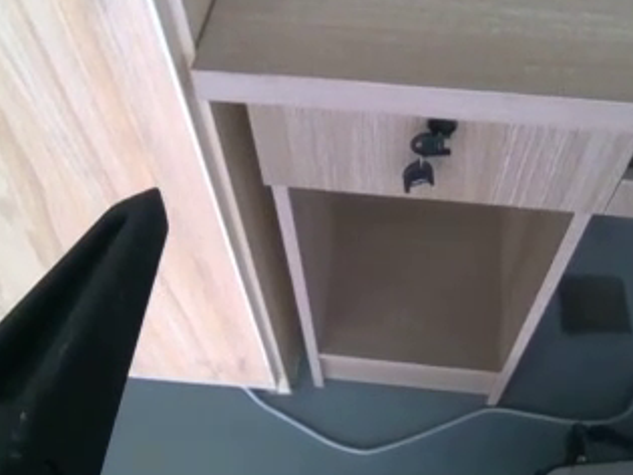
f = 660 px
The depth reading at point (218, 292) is 74.7 centimeters.
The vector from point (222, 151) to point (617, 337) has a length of 83.0 centimeters.
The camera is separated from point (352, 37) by 47.4 centimeters.
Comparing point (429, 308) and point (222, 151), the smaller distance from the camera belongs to point (222, 151).
